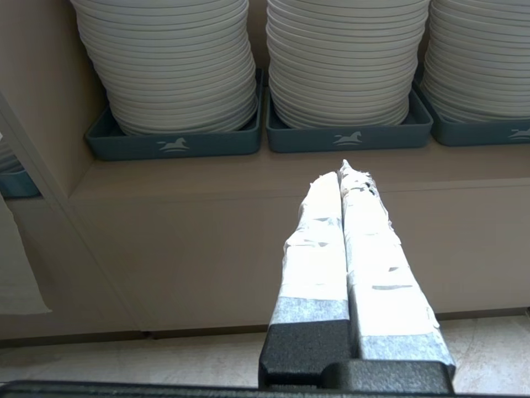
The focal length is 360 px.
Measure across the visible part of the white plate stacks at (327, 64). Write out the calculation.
Actual span ≈ 22.0 cm
Edges: (269, 64), (417, 64)
Apparent span = 417 - 269 = 148 px
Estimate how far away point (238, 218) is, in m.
0.51
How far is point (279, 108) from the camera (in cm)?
57.2
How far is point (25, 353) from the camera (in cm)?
72.2
